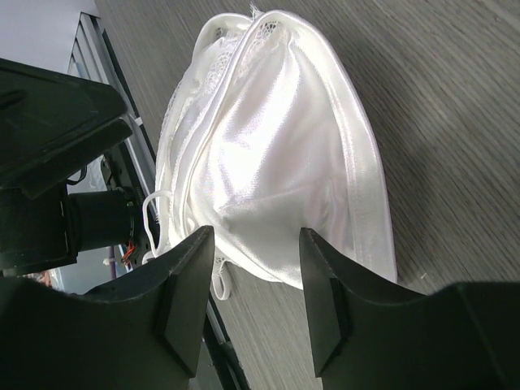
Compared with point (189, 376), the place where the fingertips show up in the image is higher.
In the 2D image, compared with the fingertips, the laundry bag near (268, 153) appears higher.
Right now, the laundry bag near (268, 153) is 3.8 centimeters from the gripper tips.
